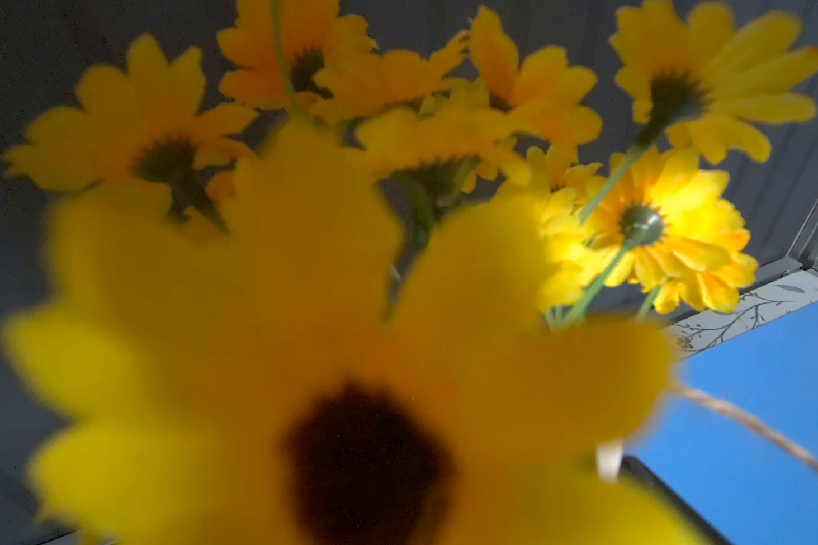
(1) lateral/vertical alignment correction for the bloom at (705,77)
Reply in plain English.
Solution: In the plane perpendicular to the gripper's axis, the tool must move to align with the bloom at (705,77) by 64mm right and 84mm up.
(2) Along the approach axis only, how far from the fingertips to the bloom at (705,77)? Reply in plain English.
Solution: Ignoring sideways offset, the bloom at (705,77) is ahead of the fingertips along the approach axis by 37mm.
